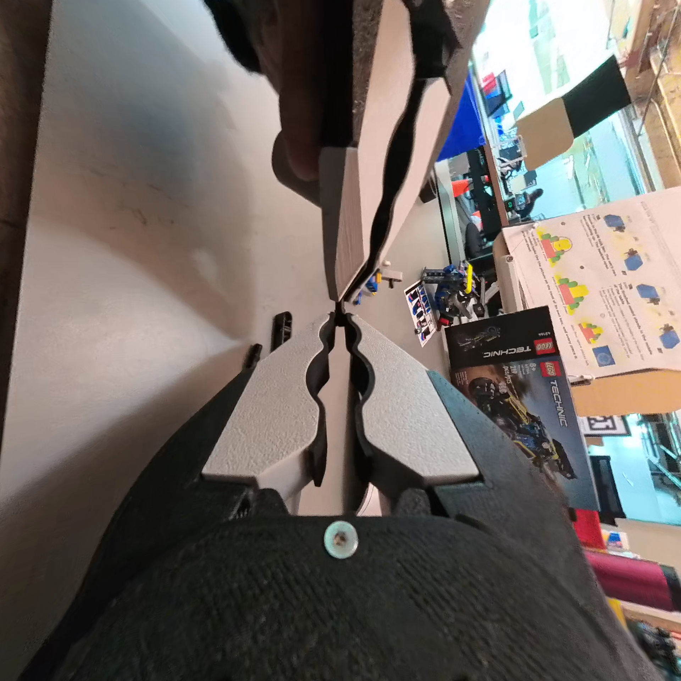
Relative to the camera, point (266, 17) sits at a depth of 0.11 m.
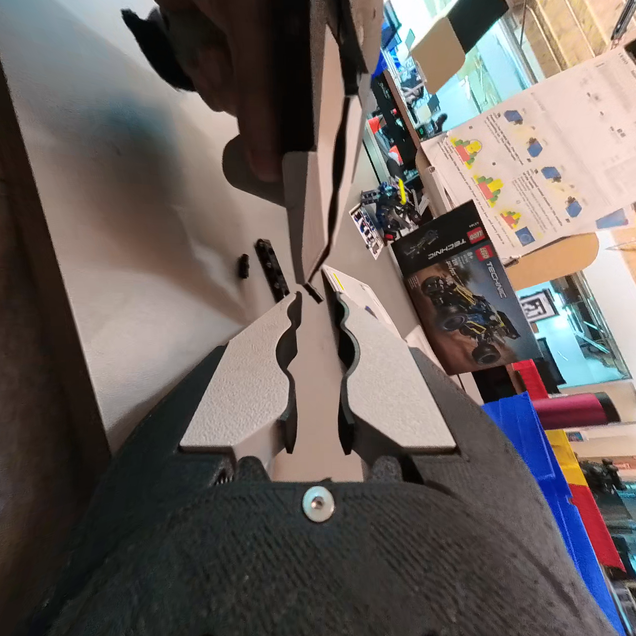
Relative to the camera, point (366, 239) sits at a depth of 0.39 m.
